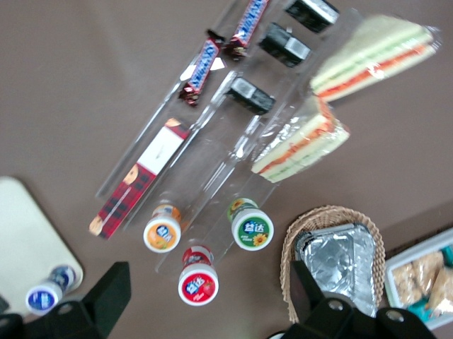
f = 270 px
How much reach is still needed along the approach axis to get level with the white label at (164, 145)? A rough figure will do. 12 in.
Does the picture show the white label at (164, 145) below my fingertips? No.
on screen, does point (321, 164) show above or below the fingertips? Above.
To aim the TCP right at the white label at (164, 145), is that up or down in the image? Up.
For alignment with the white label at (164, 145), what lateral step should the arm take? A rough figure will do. Left by 4 in.
